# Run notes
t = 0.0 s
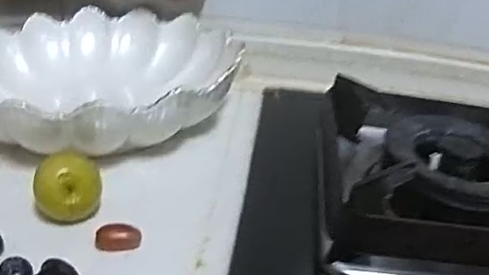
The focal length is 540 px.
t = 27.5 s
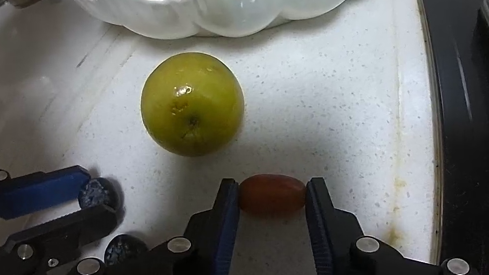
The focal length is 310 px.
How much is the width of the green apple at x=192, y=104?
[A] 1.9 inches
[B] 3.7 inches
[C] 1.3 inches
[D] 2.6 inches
[A]
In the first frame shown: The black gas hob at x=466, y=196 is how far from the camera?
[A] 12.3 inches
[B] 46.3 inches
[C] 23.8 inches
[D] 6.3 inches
[A]
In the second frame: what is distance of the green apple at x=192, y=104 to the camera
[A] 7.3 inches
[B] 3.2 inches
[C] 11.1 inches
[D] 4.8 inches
[D]
